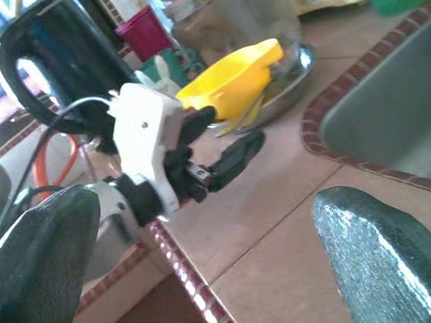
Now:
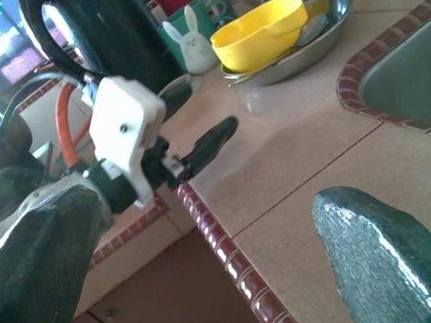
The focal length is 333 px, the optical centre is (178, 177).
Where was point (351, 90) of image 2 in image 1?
[312, 133]
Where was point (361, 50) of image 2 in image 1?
[320, 95]
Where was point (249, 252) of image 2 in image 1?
[224, 300]
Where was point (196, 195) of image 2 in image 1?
[173, 241]
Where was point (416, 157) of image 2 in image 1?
hidden
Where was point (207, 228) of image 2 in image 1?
[185, 275]
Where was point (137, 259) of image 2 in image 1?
[121, 305]
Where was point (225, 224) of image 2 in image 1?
[202, 270]
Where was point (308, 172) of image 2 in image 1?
[277, 216]
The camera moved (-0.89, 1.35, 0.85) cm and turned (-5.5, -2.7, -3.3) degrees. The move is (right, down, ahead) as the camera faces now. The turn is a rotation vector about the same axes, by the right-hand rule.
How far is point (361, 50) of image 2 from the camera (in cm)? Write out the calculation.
In image 1: (320, 95)
Lens distortion: small
Corrected for the turn = (320, 95) rotated by (5.5, 2.7, 3.3) degrees = (349, 67)
Shift in y = 67 − 50 = 17 px
Pixels from centre = 67 − 177 = -110 px
Depth = (focal length × move down − pixels from centre × move ahead) / shift = (333 × 1.35 − (-110) × 0.85) / 17 = (449.55 − (-93.5)) / 17 = 543.05 / 17 = 31.9 cm
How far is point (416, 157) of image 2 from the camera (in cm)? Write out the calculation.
In image 1: hidden, so can't triangulate
Estimated depth ≈ 19.7 cm
